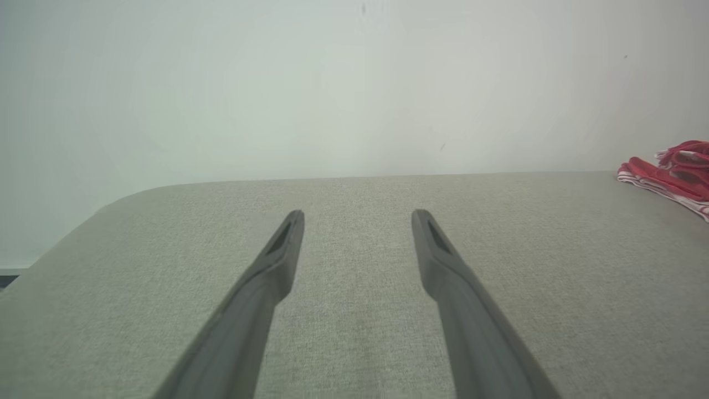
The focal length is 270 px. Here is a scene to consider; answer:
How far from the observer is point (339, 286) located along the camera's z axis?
8.91 inches

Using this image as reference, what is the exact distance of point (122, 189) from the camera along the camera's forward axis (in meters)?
0.552

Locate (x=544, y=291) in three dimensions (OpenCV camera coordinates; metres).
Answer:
(0.161, 0.069, 0.224)

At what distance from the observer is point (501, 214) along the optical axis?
32.4cm

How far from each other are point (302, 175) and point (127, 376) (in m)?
0.464

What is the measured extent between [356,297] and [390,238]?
83mm

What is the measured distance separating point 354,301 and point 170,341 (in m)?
0.137

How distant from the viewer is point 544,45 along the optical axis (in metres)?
0.512

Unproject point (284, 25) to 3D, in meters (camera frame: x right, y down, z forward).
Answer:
(-0.123, -0.318, 0.451)

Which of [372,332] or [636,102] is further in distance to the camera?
[636,102]

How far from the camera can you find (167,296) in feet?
0.719

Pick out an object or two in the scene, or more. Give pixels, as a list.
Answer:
- garment [673, 172]

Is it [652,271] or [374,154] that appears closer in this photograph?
[652,271]

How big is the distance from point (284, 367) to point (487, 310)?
0.156 m

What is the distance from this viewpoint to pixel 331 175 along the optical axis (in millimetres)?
597

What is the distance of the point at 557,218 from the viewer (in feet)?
1.046

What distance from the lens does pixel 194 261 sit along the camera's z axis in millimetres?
253
